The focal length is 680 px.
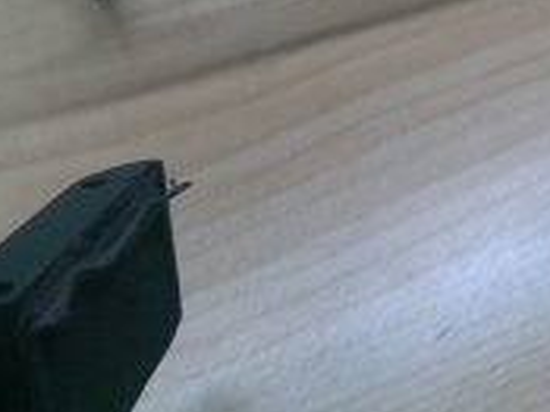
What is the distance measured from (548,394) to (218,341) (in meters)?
0.07

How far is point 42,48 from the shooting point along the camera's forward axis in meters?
0.18

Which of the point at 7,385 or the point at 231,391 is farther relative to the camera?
the point at 231,391

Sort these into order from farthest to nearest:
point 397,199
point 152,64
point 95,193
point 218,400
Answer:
point 152,64
point 397,199
point 218,400
point 95,193

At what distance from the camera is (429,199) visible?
0.16 metres

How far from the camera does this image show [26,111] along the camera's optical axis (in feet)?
0.57

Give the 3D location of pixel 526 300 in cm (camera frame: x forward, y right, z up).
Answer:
(14.3, 5.5, -2.1)

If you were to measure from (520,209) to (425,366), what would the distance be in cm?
4.5

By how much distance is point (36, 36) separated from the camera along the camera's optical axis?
0.18 metres

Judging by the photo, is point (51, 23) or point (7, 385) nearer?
point (7, 385)

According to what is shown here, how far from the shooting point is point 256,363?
14.0cm

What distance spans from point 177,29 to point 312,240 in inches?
2.77

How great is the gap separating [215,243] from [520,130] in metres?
0.08

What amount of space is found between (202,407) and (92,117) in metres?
0.07

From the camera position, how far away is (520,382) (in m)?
0.13

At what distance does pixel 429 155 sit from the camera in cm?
16.3

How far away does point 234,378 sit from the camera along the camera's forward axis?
0.454 ft

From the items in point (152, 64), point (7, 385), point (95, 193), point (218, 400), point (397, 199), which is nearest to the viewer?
point (7, 385)

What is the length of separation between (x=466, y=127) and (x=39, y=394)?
0.407 feet

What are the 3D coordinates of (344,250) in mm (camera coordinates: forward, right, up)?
(151, 16, -10)

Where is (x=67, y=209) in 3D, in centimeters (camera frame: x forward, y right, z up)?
(8.9, -2.5, 0.0)

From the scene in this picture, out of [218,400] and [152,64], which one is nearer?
[218,400]

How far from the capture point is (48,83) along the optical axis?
0.18 m
